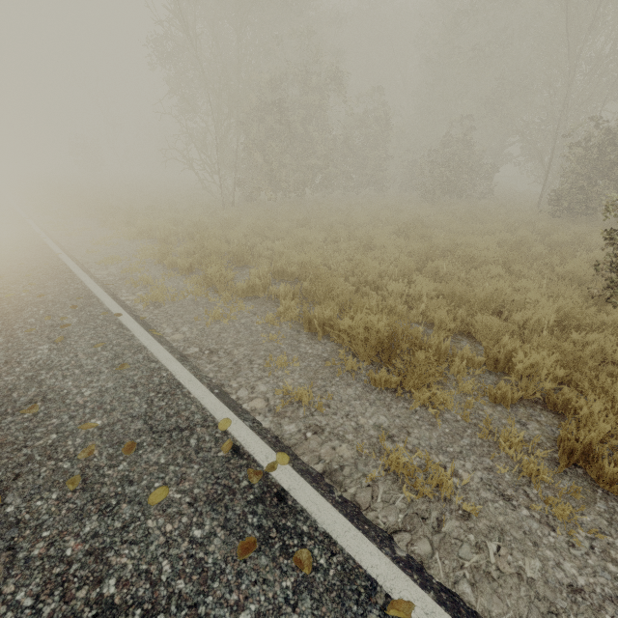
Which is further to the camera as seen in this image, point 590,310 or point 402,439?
point 590,310

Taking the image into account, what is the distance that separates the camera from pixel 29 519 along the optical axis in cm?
207

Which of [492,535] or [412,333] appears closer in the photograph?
[492,535]

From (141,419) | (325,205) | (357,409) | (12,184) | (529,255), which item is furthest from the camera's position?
(12,184)

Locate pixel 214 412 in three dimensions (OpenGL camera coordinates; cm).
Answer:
(-93, -103, -307)

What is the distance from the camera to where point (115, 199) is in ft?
57.6

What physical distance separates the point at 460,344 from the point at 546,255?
521 centimetres

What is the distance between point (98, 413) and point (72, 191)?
23.4m

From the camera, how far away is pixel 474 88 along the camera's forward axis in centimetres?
2425

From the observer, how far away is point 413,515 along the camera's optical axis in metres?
2.33

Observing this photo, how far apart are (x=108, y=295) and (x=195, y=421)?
3991mm

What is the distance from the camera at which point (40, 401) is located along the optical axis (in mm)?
3090

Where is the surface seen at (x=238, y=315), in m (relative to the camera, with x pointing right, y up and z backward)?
(-1.23, -0.11, -5.35)

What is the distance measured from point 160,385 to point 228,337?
1401 millimetres

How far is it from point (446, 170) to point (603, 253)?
1326 cm

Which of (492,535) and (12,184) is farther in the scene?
(12,184)

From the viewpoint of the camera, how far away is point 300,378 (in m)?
3.83

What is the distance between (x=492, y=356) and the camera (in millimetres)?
3957

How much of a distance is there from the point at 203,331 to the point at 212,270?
1631 mm

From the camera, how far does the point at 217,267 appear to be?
19.6 feet

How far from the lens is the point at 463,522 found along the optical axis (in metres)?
2.31

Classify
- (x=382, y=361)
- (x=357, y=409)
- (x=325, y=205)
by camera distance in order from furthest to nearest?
(x=325, y=205) > (x=382, y=361) > (x=357, y=409)

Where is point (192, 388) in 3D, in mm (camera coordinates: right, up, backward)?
(-1275, -873, -3387)
